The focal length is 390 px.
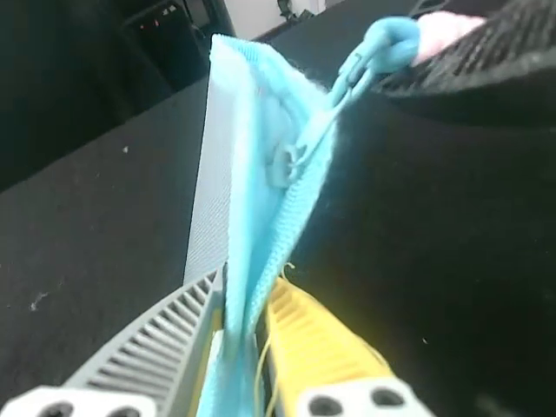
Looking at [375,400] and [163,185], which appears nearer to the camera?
[375,400]

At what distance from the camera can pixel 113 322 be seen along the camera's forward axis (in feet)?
1.01

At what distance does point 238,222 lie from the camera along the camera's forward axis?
121mm

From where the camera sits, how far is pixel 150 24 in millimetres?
628

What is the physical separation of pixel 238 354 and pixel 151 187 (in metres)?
0.30

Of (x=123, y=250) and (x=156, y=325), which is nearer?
(x=156, y=325)

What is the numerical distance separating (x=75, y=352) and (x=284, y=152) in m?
0.27

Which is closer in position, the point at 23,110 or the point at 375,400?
the point at 375,400

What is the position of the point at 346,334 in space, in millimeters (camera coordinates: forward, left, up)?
(96, -19, -32)

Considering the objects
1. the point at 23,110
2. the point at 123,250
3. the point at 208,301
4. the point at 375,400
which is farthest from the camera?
the point at 23,110

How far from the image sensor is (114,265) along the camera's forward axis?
1.131 ft

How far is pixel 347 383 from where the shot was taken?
3.07 inches

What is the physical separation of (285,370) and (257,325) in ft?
0.11

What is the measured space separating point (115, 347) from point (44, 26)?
622 millimetres

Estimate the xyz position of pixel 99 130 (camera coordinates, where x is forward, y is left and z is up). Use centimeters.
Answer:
(68.5, 29.2, 12.5)

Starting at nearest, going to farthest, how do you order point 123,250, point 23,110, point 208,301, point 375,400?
point 375,400
point 208,301
point 123,250
point 23,110

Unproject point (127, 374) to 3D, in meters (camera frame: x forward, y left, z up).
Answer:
(0.084, 0.030, -0.036)

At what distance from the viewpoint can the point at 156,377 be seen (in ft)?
0.28

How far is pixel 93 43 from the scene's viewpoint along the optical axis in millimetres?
604

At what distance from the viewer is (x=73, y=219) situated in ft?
1.32

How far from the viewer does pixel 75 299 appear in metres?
0.34

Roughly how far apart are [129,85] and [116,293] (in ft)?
1.48

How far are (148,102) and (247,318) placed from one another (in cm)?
64.7
